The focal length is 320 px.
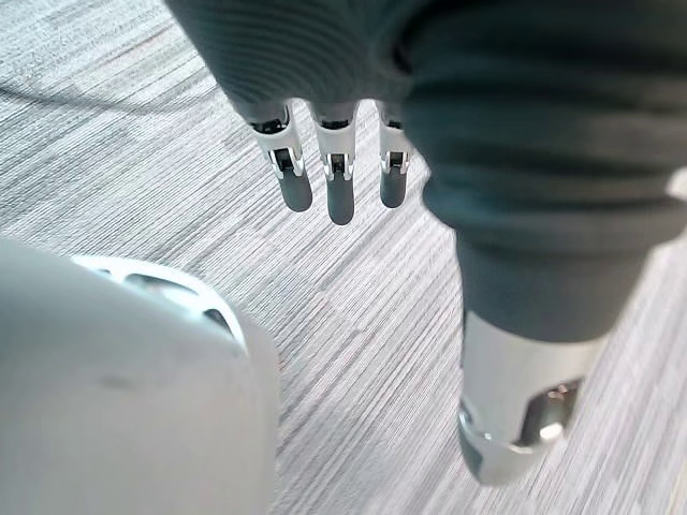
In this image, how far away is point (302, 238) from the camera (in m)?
0.562

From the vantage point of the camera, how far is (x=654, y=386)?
875mm

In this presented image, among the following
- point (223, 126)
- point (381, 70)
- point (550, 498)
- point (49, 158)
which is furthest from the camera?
point (550, 498)

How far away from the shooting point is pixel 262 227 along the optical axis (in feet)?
1.772

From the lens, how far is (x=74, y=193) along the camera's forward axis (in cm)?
45.1

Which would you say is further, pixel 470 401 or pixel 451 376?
pixel 451 376

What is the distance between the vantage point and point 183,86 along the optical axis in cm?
53.2

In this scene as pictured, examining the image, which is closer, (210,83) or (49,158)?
(49,158)

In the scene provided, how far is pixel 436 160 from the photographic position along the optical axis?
6.0 cm

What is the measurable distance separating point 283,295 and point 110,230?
0.262 metres

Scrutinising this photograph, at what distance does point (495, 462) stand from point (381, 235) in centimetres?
55.7

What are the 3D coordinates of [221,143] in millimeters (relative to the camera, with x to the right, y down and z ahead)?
(-217, -206, 540)

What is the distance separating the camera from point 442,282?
0.661m

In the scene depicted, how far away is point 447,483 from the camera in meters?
0.585

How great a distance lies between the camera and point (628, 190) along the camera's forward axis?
0.159 feet

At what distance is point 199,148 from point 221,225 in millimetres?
133

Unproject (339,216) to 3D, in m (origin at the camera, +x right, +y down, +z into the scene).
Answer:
(-0.007, -0.028, 0.180)

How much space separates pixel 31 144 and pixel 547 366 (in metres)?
0.639

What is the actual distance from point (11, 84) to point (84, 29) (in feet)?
0.446

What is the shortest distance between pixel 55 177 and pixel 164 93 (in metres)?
0.203

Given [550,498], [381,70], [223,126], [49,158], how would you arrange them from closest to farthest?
1. [381,70]
2. [49,158]
3. [223,126]
4. [550,498]

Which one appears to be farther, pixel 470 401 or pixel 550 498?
pixel 550 498

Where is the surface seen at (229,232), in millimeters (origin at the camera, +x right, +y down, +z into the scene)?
(-197, -55, 519)
